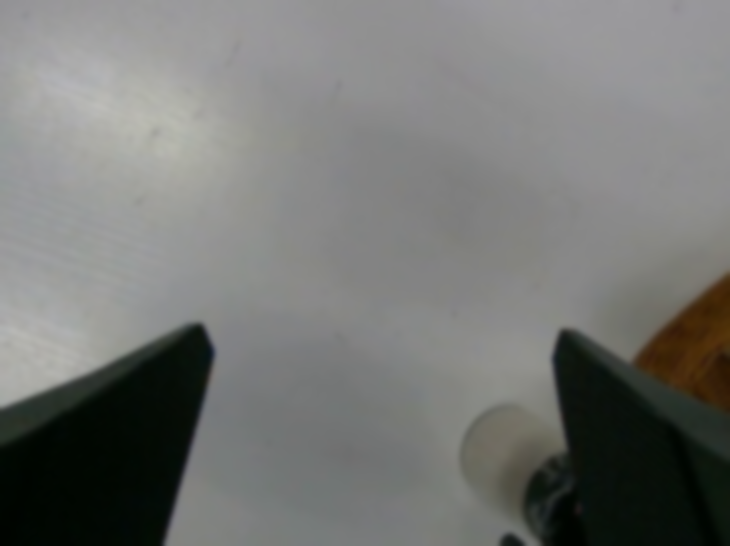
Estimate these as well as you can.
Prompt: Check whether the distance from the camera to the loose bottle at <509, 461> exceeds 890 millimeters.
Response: no

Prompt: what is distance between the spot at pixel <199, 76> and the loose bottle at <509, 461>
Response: 289 millimeters

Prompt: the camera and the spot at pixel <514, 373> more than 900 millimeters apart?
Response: no

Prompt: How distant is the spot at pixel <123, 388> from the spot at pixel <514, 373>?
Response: 361 millimeters

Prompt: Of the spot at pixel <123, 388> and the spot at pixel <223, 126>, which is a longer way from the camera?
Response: the spot at pixel <223, 126>

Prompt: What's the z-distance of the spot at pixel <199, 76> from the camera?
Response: 375 millimeters

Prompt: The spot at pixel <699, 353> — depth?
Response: 399 millimeters

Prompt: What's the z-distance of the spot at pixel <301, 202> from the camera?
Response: 394 millimeters

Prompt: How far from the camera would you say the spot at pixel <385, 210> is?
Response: 406 millimeters

